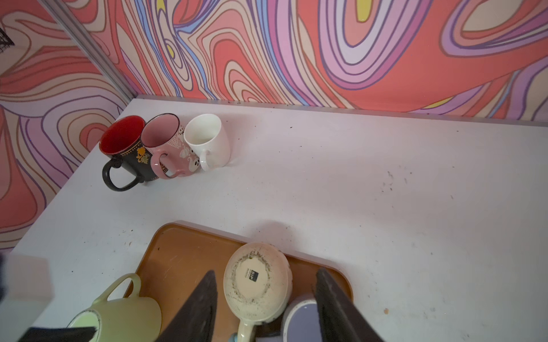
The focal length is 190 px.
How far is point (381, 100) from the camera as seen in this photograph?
0.475 meters

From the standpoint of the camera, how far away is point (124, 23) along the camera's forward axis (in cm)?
51.6

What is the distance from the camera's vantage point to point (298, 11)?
0.387m

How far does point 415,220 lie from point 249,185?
12.65 inches

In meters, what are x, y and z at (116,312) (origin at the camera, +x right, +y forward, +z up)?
(-0.210, 0.272, -0.189)

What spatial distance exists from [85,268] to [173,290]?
22.0 centimetres

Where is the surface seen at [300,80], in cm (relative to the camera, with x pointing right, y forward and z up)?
(9.3, 49.8, 21.8)

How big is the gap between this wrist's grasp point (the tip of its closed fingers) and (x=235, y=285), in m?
0.194

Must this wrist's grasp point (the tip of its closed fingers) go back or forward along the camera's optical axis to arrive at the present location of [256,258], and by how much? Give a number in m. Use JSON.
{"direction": "forward", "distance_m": 0.175}

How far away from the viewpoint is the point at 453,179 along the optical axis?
14.30 inches

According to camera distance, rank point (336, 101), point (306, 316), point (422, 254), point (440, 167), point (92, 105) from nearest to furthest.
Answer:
point (306, 316) < point (422, 254) < point (440, 167) < point (336, 101) < point (92, 105)

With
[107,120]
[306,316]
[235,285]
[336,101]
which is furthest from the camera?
[107,120]

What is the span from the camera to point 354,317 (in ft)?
0.213

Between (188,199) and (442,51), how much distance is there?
0.592 meters

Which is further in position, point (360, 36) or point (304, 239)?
point (360, 36)

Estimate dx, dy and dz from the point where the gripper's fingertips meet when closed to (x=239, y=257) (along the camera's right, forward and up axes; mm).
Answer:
(-37, 182, -66)

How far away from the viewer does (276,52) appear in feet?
1.512

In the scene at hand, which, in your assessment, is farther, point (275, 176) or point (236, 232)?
point (275, 176)

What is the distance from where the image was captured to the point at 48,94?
1.719 ft

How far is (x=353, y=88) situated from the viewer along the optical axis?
472 mm

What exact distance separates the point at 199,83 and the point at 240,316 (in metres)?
0.585

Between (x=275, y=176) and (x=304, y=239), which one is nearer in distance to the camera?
(x=304, y=239)

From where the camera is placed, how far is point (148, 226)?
0.428 meters

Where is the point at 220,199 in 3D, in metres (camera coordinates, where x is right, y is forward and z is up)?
(-0.100, 0.429, -0.061)

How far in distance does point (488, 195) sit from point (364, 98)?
29.5cm

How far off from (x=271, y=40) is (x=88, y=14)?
51.9cm

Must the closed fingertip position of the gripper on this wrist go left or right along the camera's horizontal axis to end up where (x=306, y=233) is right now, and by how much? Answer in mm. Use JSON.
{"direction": "right", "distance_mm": 79}
